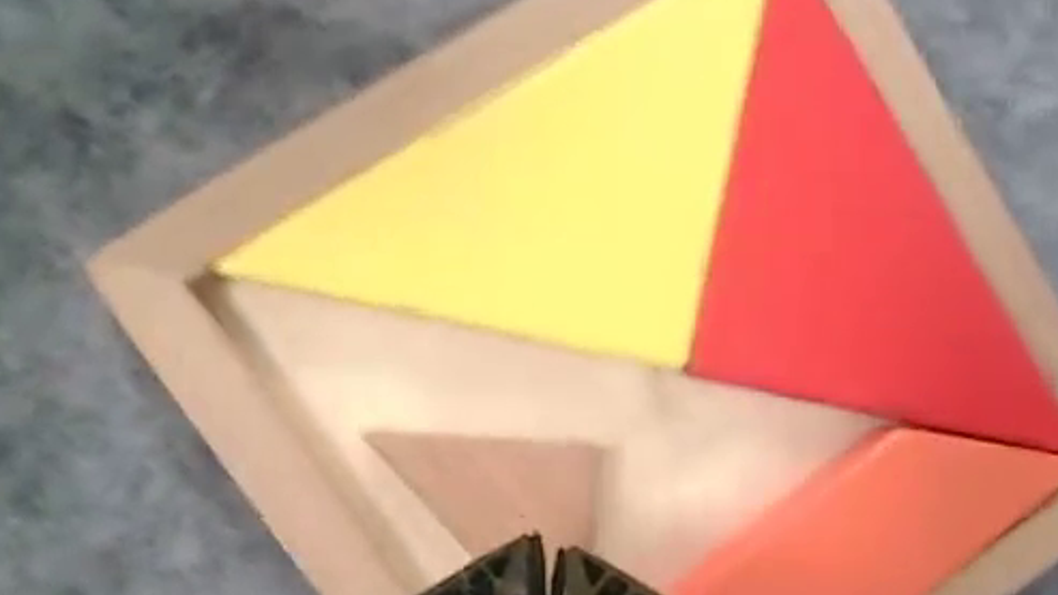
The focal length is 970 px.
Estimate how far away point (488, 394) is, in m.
0.148
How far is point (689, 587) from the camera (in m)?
0.152
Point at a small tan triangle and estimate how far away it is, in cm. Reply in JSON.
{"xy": [490, 486], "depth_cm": 14.9}
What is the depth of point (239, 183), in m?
0.138
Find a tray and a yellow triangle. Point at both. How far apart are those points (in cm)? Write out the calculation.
Tray: at (153, 271), depth ≈ 13.8 cm
Yellow triangle: at (561, 181), depth ≈ 14.4 cm
Offset in the image plane ≈ 5.9 cm
Depth offset = 14.4 - 13.8 = 0.6 cm
Distance = √(offset in the image plane² + depth offset²) = √(5.9² + 0.6²) = 5.9 cm
